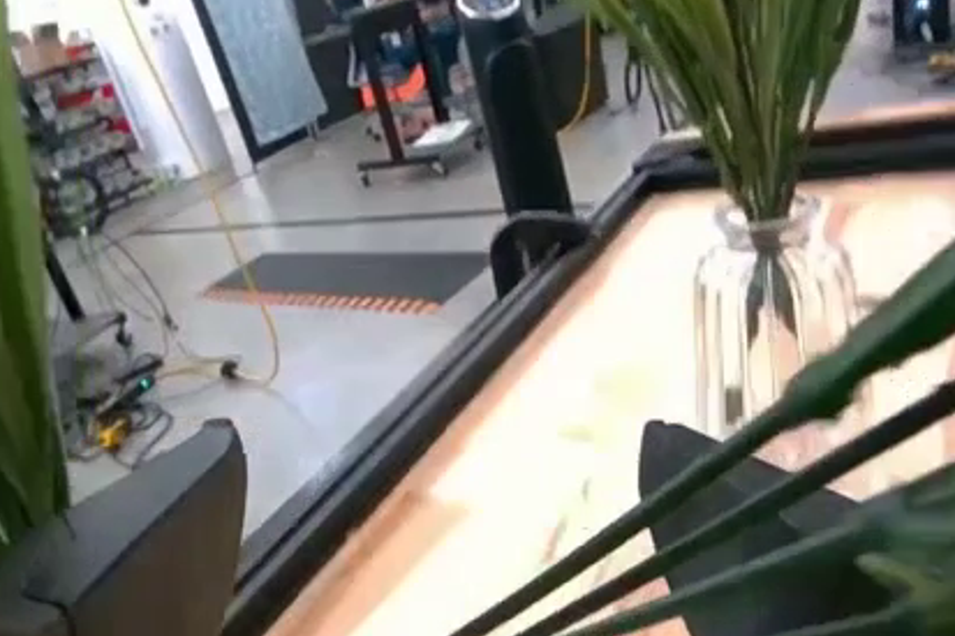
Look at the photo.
> I'm aiming for the vase seen at <775, 280>: left or right from here? Reply in plain English.
right
> Determine the axial distance between the fingertips and the vase seen at <775, 280>. Reply in plain English.
Approx. 16.4 cm.
